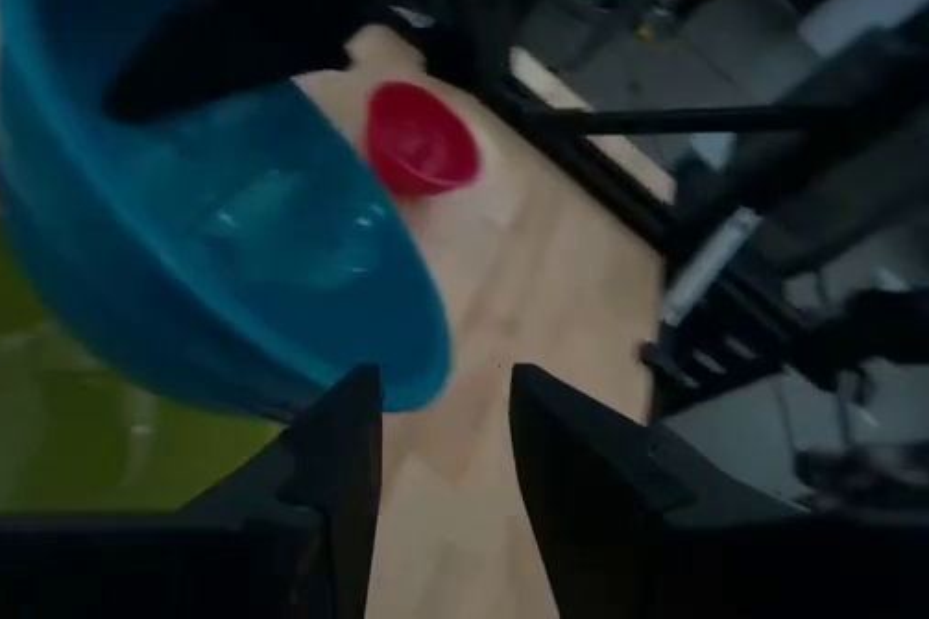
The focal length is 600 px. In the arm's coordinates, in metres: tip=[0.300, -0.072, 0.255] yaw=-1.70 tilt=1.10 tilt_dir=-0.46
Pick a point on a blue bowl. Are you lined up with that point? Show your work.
Blue bowl: at (252, 255)
Spot straight below the gripper: (132, 614)
Gap right in the picture ~ -0.018 m, after correcting for the viewing angle (in raw pixels, the point is right of the landing spot)
Gap up in the picture ~ 0.094 m
Picture right, in the arm's axes = (cos(yaw), sin(yaw)) = (cos(-1.70), sin(-1.70)) = (-0.129, -0.992)
Picture up, in the arm's axes = (-sin(yaw), cos(yaw)) = (0.992, -0.129)
Move = gap right * picture right + gap up * picture up = -0.018 * (-0.129, -0.992) + 0.094 * (0.992, -0.129) = (0.096, 0.006) m
New position = tip + move = (0.300, -0.072) + (0.096, 0.006) = (0.396, -0.066) m
Distance to move = sqrt(0.096**2 + 0.006**2) = 0.096 m
Lined up (within 0.02 m)? 0.096 >= 0.02, so no
